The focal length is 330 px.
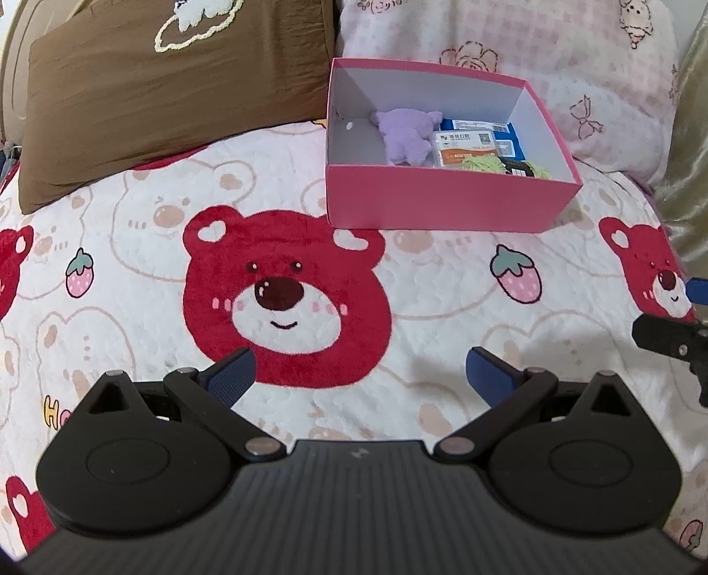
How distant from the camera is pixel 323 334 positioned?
32.6cm

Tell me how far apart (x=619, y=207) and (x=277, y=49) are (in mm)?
576

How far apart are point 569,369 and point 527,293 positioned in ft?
0.343

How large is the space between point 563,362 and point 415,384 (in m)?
0.176

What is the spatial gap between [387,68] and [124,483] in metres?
0.467

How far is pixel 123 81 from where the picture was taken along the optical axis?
1.108ft

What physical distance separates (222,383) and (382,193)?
254 millimetres

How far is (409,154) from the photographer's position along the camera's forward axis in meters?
0.403

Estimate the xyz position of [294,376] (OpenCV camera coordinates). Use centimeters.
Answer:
(-6.1, 9.9, 30.1)

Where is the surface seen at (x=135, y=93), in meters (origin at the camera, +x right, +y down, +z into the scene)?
(-0.328, -0.264, 0.350)

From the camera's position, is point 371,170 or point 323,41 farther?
point 323,41

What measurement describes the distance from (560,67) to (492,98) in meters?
0.136

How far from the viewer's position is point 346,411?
288 millimetres

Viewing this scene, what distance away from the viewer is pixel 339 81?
1.301 ft

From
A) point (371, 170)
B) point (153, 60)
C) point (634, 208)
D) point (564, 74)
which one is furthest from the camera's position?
point (634, 208)

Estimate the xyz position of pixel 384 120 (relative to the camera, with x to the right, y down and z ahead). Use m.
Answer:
(0.037, -0.212, 0.426)

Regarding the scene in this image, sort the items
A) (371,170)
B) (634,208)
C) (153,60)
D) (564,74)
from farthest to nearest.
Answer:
(634,208), (564,74), (153,60), (371,170)

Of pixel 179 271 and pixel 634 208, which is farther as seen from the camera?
pixel 634 208

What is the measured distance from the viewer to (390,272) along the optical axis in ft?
1.186

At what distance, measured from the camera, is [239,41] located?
34.3 cm

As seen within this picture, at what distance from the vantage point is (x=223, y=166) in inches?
16.23

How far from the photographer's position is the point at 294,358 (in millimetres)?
311
